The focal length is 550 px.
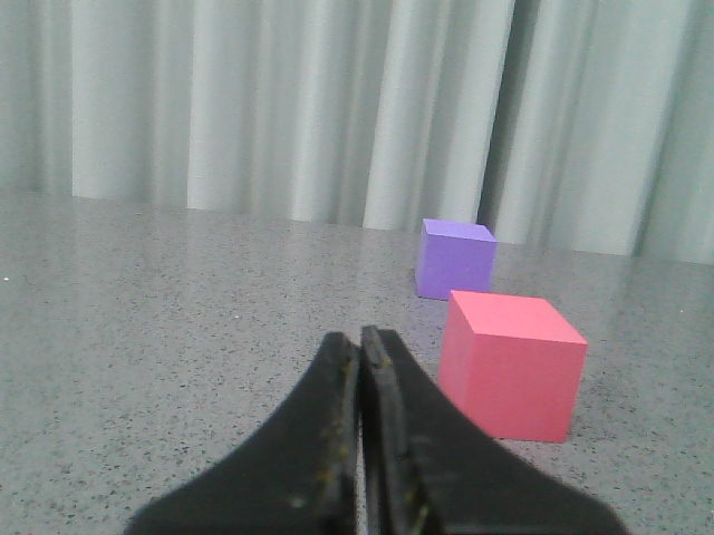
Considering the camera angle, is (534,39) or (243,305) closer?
(243,305)

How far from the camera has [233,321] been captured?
15.81 inches

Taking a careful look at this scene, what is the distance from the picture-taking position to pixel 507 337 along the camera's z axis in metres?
0.28

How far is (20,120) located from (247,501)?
79.6 centimetres

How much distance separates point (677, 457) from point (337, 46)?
1.831 feet

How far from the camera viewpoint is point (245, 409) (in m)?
0.30

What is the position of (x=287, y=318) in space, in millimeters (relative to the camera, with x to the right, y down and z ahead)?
(-54, 58, 418)

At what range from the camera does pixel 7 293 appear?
1.334 ft

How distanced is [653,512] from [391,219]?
50.8 cm

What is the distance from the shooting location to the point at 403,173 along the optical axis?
0.72 meters

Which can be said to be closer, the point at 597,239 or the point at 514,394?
the point at 514,394

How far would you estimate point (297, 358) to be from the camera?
14.13 inches

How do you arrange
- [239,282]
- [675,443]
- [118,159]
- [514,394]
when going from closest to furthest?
1. [514,394]
2. [675,443]
3. [239,282]
4. [118,159]

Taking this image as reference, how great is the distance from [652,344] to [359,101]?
1.465 feet

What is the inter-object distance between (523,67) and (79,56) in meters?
0.54

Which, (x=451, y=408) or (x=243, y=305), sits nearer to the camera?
(x=451, y=408)

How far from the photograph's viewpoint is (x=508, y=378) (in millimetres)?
288

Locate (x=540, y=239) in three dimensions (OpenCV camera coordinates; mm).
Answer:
(253, -5, 760)

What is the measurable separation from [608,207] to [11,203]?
2.430ft

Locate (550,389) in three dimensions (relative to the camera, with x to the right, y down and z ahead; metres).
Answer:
(0.102, 0.078, 0.291)

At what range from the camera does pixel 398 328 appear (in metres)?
0.42

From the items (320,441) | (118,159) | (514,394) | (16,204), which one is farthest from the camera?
(118,159)

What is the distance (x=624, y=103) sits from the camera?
692mm
